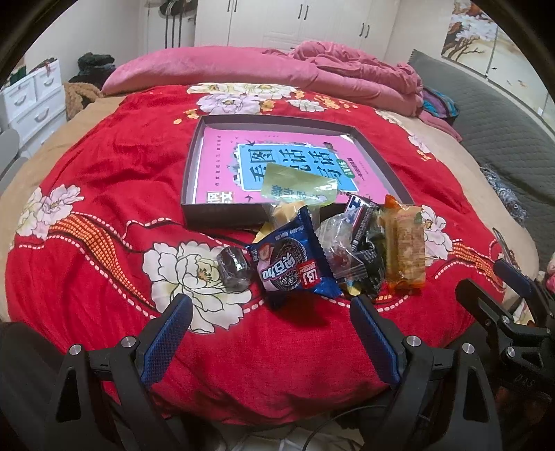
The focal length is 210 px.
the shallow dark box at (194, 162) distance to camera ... 26.2cm
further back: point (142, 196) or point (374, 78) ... point (374, 78)
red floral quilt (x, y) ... (104, 166)
